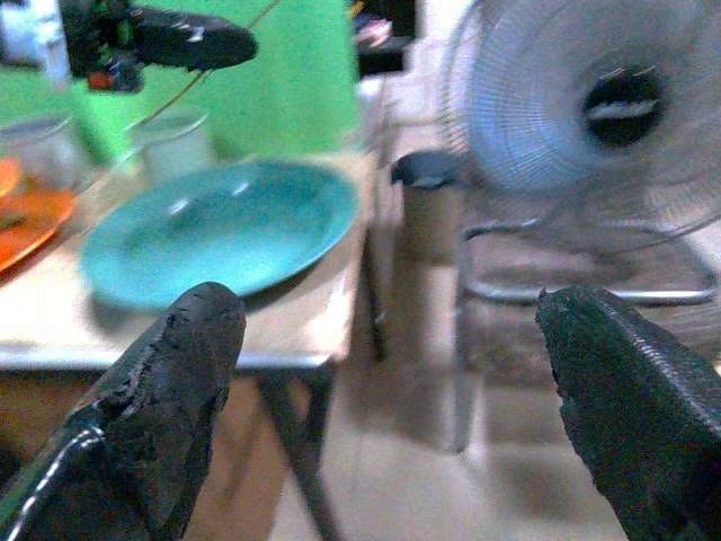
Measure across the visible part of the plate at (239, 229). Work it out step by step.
Actual span ≈ 22.3 cm
Opposite edges: (81, 258), (355, 209)
Span in the image = √((355 - 81)² + (258 - 209)²) = 278 px
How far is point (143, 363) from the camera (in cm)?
6.6
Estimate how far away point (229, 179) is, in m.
0.46
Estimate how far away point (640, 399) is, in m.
0.07
